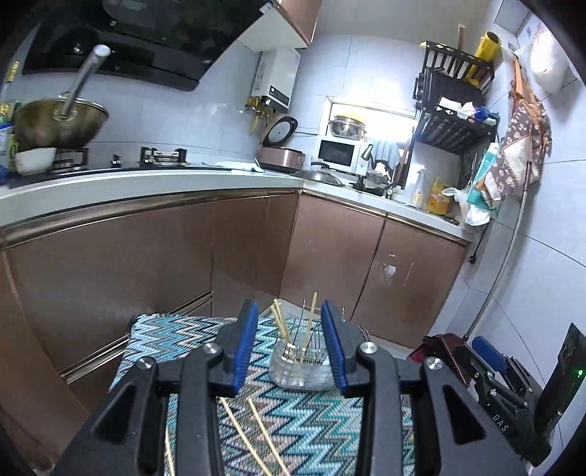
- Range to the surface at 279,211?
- about 101.0 cm
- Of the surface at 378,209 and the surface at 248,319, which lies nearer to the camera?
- the surface at 248,319
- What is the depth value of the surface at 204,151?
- about 115.5 cm
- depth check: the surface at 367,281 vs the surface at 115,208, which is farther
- the surface at 367,281
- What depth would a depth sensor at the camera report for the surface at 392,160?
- about 123.1 cm
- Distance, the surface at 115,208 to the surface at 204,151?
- about 96.0 cm
